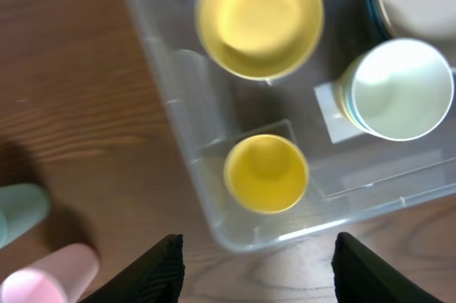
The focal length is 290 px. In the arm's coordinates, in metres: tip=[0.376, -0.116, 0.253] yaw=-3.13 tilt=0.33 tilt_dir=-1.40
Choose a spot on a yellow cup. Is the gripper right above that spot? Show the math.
Yellow cup: at (260, 23)
Going straight down, the gripper lands at: (262, 145)
Offset right in the image ≈ -0.002 m
Offset up in the image ≈ 0.138 m
Image right, in the arm's axes = (cos(yaw), sin(yaw)) = (cos(-3.13), sin(-3.13)) = (-1.000, -0.012)
Image up, in the arm's axes = (-sin(yaw), cos(yaw)) = (0.012, -1.000)
Move = offset right × image right + offset up × image up = -0.002 × (-1.000, -0.012) + 0.138 × (0.012, -1.000) = (0.004, -0.138) m
Target = tip + move = (0.376, -0.116) + (0.004, -0.138) = (0.380, -0.254) m
Length of the move = √(0.004² + (-0.138)²) = 0.138 m
Lined up (within 0.02 m)? 0.138 ≥ 0.02, so no
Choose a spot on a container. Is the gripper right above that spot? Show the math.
Container: at (376, 175)
Going straight down, the gripper lands at: (262, 145)
Offset right in the image ≈ 0.142 m
Offset up in the image ≈ -0.036 m
Image right, in the arm's axes = (cos(yaw), sin(yaw)) = (cos(-3.13), sin(-3.13)) = (-1.000, -0.012)
Image up, in the arm's axes = (-sin(yaw), cos(yaw)) = (0.012, -1.000)
Move = offset right × image right + offset up × image up = 0.142 × (-1.000, -0.012) + (-0.036) × (0.012, -1.000) = (-0.142, 0.034) m
Target = tip + move = (0.376, -0.116) + (-0.142, 0.034) = (0.234, -0.082) m
Length of the move = √((-0.142)² + 0.034²) = 0.146 m
Lined up (within 0.02 m)? 0.146 ≥ 0.02, so no
